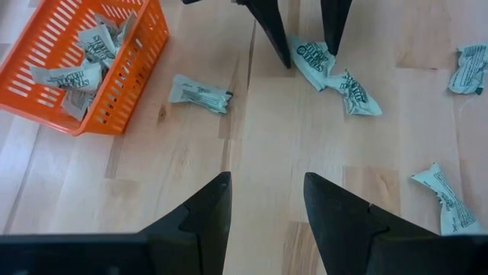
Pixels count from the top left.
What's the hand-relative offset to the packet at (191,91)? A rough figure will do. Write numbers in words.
Left by six centimetres, up by two centimetres, forward by fourteen centimetres
